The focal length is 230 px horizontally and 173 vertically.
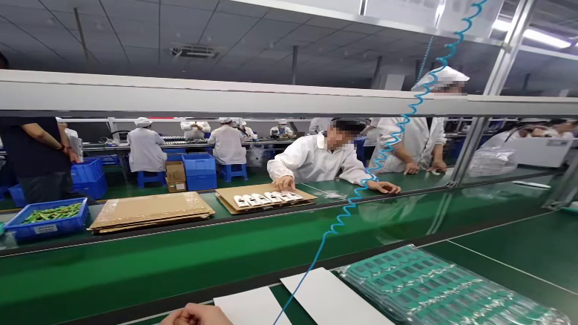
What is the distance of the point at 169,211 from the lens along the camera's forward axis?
76.1cm

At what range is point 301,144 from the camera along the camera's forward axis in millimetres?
1385

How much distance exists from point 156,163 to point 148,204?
9.449 ft

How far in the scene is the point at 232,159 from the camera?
143.97 inches

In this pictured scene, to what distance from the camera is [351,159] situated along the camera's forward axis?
157.9cm

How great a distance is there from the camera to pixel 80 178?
98.67 inches

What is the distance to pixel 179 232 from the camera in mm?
708

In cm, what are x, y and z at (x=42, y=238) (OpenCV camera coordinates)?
(-74.1, 30.0, 54.8)

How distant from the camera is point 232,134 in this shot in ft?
11.318

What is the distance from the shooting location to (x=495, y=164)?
1.914m

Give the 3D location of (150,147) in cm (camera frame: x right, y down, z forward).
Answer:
(-202.2, -31.3, 317.9)

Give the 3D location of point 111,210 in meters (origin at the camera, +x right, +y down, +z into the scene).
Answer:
(-0.657, 0.230, 0.743)

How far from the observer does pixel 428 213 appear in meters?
2.151
